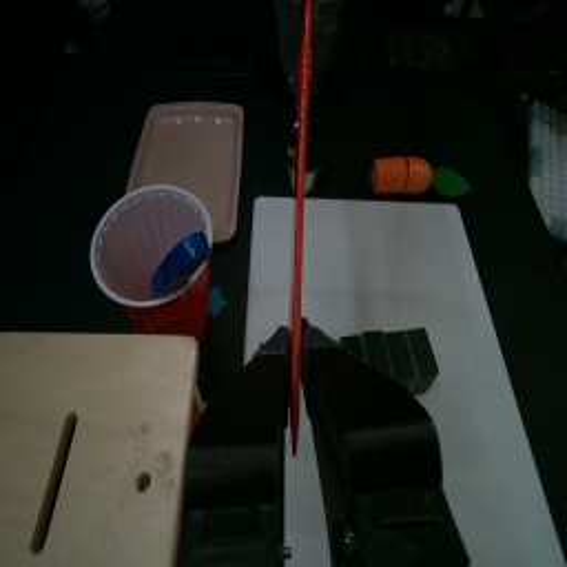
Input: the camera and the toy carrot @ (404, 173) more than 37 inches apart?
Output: No
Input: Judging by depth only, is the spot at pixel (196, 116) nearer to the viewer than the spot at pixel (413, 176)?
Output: No
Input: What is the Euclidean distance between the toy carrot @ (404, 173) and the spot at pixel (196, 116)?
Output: 13 inches
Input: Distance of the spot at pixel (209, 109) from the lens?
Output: 22 inches
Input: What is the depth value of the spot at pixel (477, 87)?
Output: 24 inches
